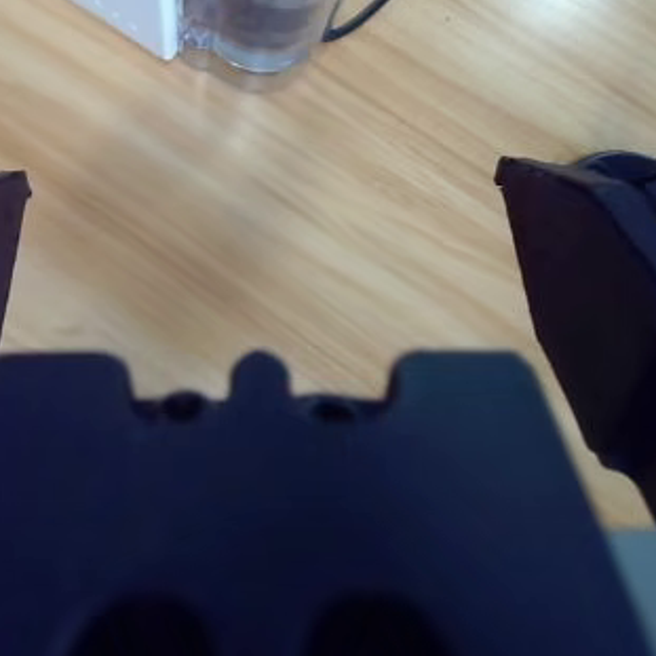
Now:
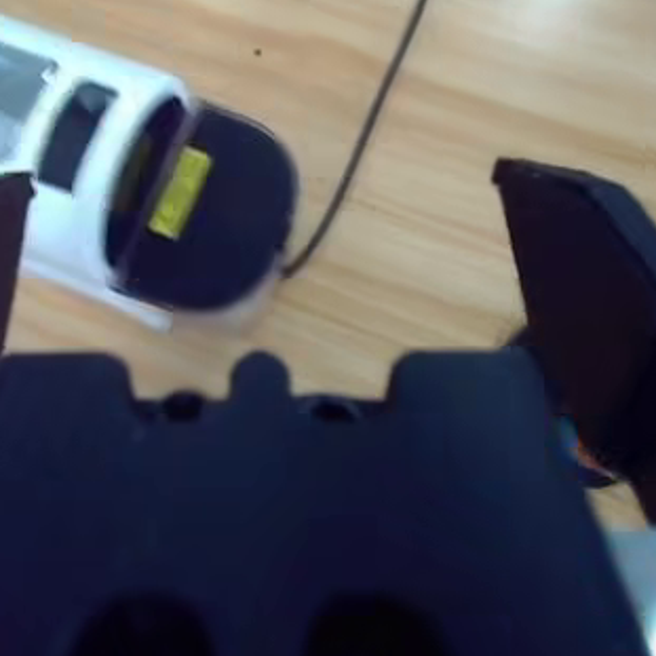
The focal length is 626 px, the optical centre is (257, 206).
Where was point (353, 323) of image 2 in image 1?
[395, 111]
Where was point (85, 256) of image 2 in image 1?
out of view
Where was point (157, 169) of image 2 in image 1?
out of view
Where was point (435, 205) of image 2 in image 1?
[514, 9]
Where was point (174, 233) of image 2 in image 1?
out of view
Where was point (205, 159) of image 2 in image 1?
out of view
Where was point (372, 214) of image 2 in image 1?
out of view
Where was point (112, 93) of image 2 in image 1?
out of view
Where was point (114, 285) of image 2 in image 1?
out of view
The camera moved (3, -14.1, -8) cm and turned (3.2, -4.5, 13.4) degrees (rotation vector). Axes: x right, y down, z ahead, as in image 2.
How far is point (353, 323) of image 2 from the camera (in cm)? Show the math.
Match in image 1: (395, 111)
Lens distortion: small
Corrected for the turn = (395, 111) rotated by (-3.2, 4.5, -13.4) degrees = (424, 109)
Disparity in y = 109 - 323 = -214 px
Pixels from centre = 109 - 206 = -97 px
Depth = (focal length × move down - pixels from centre × move ahead) / disparity = (626 × (-14.1) - (-97) × (-8)) / (-214) = (-8826.6 - 776) / (-214) = -9602.6 / (-214) = 44.9 cm
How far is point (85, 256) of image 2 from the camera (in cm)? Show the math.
Match in image 1: out of view, so can't triangulate
Depth by eye ≈ 27.1 cm
